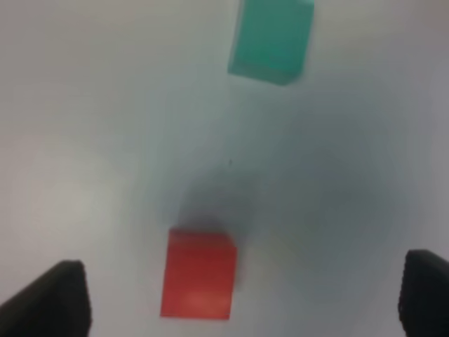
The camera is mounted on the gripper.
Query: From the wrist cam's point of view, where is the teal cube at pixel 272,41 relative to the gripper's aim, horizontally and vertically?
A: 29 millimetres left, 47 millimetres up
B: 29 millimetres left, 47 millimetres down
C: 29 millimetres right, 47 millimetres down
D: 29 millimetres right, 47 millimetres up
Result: D
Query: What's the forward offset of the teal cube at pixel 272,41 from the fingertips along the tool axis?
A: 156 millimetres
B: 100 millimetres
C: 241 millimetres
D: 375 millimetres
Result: A
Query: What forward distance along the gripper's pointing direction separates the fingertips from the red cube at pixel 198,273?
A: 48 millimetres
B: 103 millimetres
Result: B
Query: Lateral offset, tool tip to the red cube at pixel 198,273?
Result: 15 millimetres left
